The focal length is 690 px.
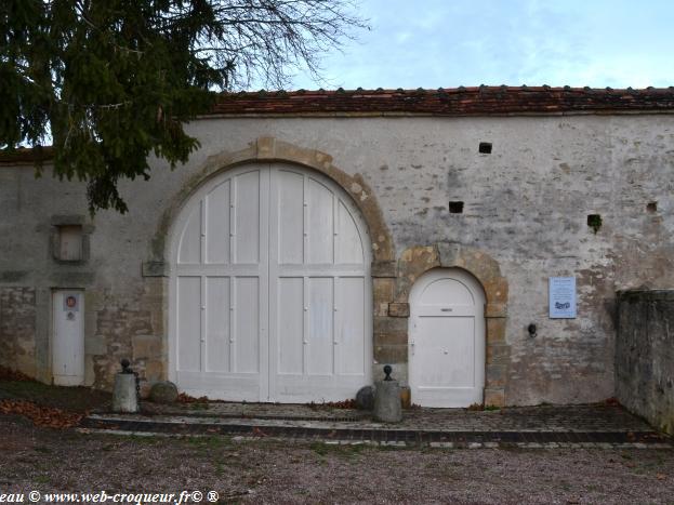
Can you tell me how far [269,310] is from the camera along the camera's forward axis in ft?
33.5

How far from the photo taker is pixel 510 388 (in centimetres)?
985

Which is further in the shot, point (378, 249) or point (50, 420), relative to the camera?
point (378, 249)

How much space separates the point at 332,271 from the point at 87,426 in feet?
13.0

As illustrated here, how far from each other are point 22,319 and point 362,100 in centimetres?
627

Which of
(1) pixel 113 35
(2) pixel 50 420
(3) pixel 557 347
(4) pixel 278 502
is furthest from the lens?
(3) pixel 557 347

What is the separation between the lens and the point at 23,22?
6207 millimetres

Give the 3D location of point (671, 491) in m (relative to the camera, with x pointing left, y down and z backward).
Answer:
(-2.95, 2.11, -6.12)

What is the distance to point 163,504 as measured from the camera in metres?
5.48

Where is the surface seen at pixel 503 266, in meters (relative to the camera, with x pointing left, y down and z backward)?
(-2.39, 0.20, -9.93)

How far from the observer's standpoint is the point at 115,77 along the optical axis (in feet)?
21.9

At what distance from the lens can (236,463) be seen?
675cm

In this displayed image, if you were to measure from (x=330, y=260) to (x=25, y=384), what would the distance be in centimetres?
493

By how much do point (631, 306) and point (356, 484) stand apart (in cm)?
516

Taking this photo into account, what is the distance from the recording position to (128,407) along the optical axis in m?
9.13

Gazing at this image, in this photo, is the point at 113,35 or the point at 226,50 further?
the point at 226,50

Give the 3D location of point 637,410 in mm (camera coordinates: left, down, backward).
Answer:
(-3921, 2060, -9035)

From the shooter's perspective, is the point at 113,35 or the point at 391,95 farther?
the point at 391,95

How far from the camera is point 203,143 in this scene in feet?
33.8

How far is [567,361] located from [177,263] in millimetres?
5896

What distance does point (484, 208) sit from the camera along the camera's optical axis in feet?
32.8

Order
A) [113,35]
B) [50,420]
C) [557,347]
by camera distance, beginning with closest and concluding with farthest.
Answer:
[113,35]
[50,420]
[557,347]

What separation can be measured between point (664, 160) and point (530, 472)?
5.52 metres
